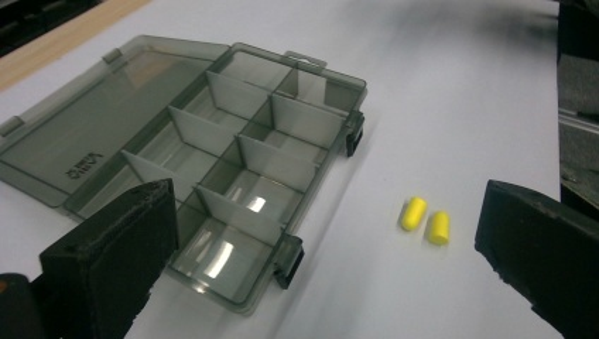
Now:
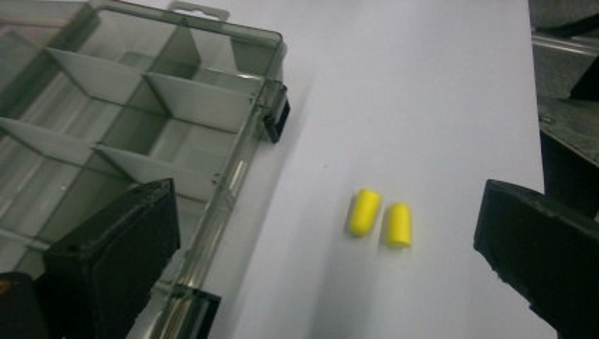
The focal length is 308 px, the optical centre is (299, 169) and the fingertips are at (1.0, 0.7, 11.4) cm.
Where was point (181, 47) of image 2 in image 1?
[289, 82]
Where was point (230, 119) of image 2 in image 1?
[320, 134]
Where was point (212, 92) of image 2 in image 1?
[315, 112]
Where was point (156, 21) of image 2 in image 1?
[275, 63]
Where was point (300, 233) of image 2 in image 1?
[363, 222]
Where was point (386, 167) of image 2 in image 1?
[432, 185]
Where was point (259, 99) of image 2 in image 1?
[347, 122]
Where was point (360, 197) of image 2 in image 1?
[411, 202]
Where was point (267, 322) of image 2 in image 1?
[335, 278]
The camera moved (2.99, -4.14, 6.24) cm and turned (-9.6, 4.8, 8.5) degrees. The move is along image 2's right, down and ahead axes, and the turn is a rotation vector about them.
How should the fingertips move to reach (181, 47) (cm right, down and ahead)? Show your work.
In image 1: (289, 82)
Lens distortion: small
With the camera's turn undone = (289, 82) rotated by (9.6, -4.8, -8.5) degrees = (244, 27)
Shift in x = 244 - 181 = 63 px
Pixels from centre = 244 - 299 = -55 px
Depth = (focal length * move right - pixels from centre * move ahead) / shift = (308 * 2.99 - (-55) * 6.24) / 63 = (920.92 - (-343.2)) / 63 = 1264.12 / 63 = 20.1 cm
Right of the camera = (x - centre x) * depth / focal length = (181 - 299) * 20.1 / 308 = -7.7 cm
Down from the camera = (y - centre y) * depth / focal length = (47 - 169) * 20.1 / 308 = -8.0 cm
Offset = (right, down, depth) - fingertips = (-7.7, -8.0, 20.1) - (1.0, 0.7, 11.4) = (-8.7, -8.7, 8.7) cm
Is that point where the fingertips would close? no
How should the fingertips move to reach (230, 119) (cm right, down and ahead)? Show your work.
In image 1: (320, 134)
Lens distortion: small
With the camera's turn undone = (320, 134) rotated by (9.6, -4.8, -8.5) degrees = (285, 80)
Shift in x = 285 - 230 = 55 px
Pixels from centre = 285 - 299 = -14 px
Depth = (focal length * move right - pixels from centre * move ahead) / shift = (308 * 2.99 - (-14) * 6.24) / 55 = (920.92 - (-87.36)) / 55 = 1008.28 / 55 = 18.3 cm
Right of the camera = (x - centre x) * depth / focal length = (230 - 299) * 18.3 / 308 = -4.1 cm
Down from the camera = (y - centre y) * depth / focal length = (119 - 169) * 18.3 / 308 = -3.0 cm
Offset = (right, down, depth) - fingertips = (-4.1, -3.0, 18.3) - (1.0, 0.7, 11.4) = (-5.1, -3.7, 6.9) cm
Is that point where the fingertips would close? no
